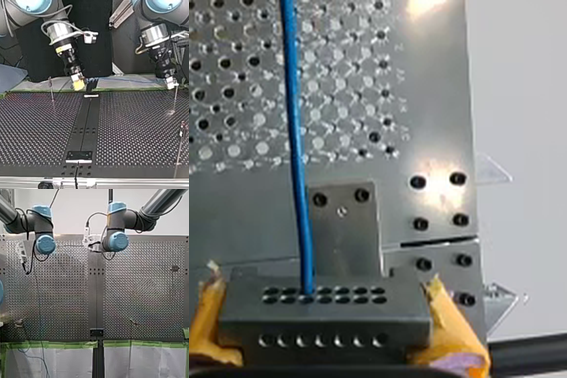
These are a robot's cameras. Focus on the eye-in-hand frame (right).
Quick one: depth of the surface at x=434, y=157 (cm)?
43.4 cm.
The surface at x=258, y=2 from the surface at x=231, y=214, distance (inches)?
5.8 in.
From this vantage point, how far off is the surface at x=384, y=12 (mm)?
422 mm.
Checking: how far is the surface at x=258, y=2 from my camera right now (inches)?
15.9 in.
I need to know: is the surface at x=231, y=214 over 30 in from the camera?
No.
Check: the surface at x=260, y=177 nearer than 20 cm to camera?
No.
